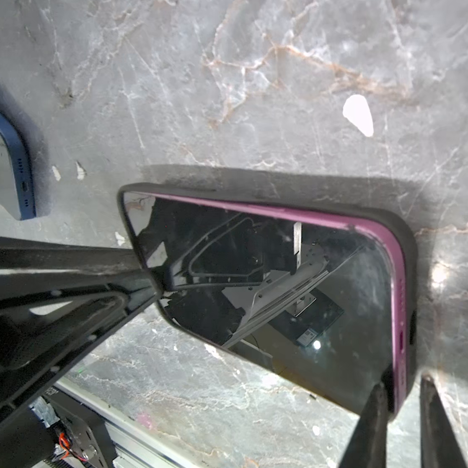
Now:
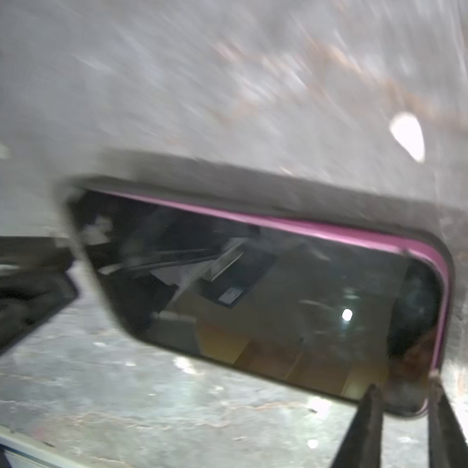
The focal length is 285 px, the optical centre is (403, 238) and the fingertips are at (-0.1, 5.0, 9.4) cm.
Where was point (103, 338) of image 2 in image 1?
[156, 326]
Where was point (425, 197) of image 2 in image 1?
[381, 174]
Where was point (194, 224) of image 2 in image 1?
[205, 219]
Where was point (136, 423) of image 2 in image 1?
[184, 403]
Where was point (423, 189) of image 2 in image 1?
[378, 165]
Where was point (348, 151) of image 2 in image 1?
[310, 137]
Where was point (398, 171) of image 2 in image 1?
[354, 151]
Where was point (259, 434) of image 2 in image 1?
[273, 418]
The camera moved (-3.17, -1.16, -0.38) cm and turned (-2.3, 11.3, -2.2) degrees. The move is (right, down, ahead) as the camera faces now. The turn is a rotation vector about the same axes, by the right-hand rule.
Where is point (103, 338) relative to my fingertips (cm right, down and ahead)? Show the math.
Same point in image 1: (156, 326)
Lens distortion: small
Without the rotation = (156, 326) rotated by (2.3, -11.3, 2.2) degrees = (36, 320)
Shift in x = 36 - 103 = -67 px
Pixels from centre = 36 - 403 = -367 px
Depth = (focal length · move right - pixels from centre · move ahead) / shift = (285 · (-3.17) - (-367) · (-0.38)) / (-67) = (-903.45 - 139.46) / (-67) = -1042.91 / (-67) = 15.6 cm
Right of the camera ≈ -16.5 cm
Down from the camera ≈ 5.1 cm
Offset = (right, down, depth) - fingertips = (-16.5, 5.1, 15.6) - (-0.1, 5.0, 9.4) = (-16.4, 0.1, 6.2) cm
Between the fingers? no
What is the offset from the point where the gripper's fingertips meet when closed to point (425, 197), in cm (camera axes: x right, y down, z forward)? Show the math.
Same point in image 1: (381, 174)
Lens distortion: small
Without the rotation = (381, 174) rotated by (2.3, -11.3, 2.2) degrees = (325, 157)
Shift in x = 325 - 425 = -100 px
Pixels from centre = 325 - 403 = -78 px
Depth = (focal length · move right - pixels from centre · move ahead) / shift = (285 · (-3.17) - (-78) · (-0.38)) / (-100) = (-903.45 - 29.64) / (-100) = -933.09 / (-100) = 9.3 cm
Right of the camera = (x - centre x) · depth / focal length = (425 - 403) · 9.3 / 285 = 0.7 cm
Down from the camera = (y - centre y) · depth / focal length = (197 - 238) · 9.3 / 285 = -1.3 cm
Offset = (right, down, depth) - fingertips = (0.7, -1.3, 9.3) - (-0.1, 5.0, 9.4) = (0.8, -6.3, -0.1) cm
Between the fingers? no
